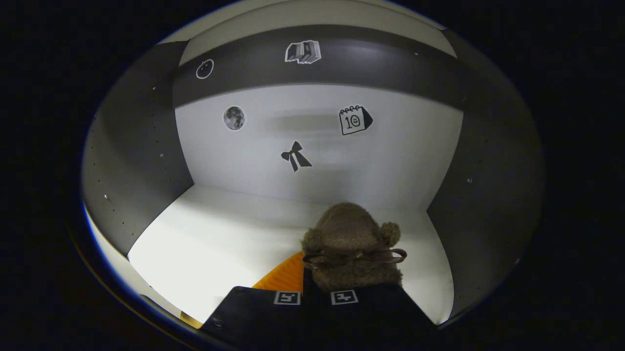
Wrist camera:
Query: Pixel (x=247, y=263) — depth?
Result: Approximately 15 cm.
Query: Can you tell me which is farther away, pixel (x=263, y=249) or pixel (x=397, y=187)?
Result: Pixel (x=397, y=187).
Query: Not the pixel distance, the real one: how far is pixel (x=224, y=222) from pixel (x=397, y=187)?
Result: Approximately 28 cm.
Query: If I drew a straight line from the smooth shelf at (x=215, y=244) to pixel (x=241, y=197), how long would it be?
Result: Approximately 12 cm.
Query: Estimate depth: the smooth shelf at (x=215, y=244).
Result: Approximately 17 cm.
